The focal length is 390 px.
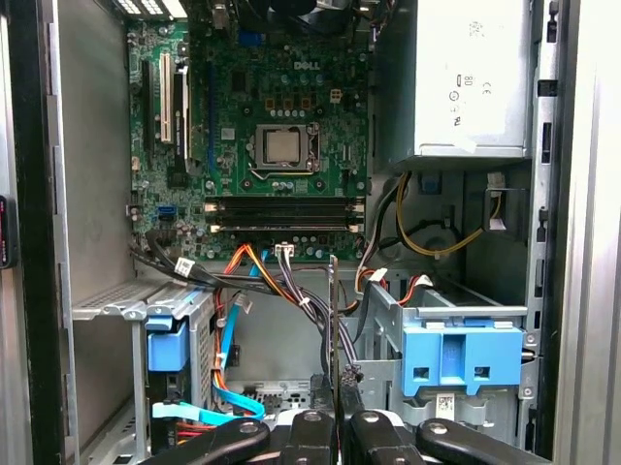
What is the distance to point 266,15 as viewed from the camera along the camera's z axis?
32.1 centimetres

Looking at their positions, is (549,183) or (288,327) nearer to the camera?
(549,183)

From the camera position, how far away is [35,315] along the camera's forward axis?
0.25m

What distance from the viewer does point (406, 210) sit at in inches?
16.57

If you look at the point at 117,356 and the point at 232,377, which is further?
the point at 232,377

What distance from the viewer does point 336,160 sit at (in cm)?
40.5

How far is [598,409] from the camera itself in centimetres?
27.0

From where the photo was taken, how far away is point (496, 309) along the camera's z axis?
26.5 cm

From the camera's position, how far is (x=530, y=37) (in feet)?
0.85

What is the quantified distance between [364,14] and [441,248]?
0.25m

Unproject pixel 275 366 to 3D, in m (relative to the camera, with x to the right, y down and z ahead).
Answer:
(-0.039, 0.148, 0.440)

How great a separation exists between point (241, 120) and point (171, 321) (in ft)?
0.73

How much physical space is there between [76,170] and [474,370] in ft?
1.12

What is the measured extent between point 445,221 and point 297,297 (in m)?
0.19

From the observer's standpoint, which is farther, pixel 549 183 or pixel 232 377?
pixel 232 377

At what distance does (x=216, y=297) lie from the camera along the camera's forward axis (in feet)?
1.17

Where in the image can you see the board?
(335, 310)

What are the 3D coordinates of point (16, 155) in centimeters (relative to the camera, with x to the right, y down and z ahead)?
(-18.5, -5.2, 24.1)
